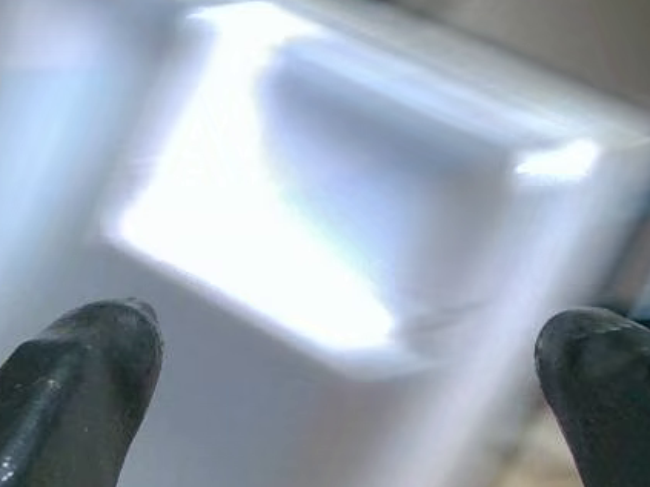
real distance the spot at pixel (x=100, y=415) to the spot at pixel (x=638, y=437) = 2.6 inches.
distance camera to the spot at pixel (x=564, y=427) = 3.9 inches.
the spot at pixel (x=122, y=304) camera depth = 3.6 inches.
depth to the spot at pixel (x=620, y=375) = 3.2 inches.
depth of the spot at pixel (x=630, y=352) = 3.2 inches.
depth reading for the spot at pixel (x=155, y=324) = 4.2 inches.
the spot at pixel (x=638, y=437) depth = 3.0 inches.
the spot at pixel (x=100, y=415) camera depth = 3.0 inches.
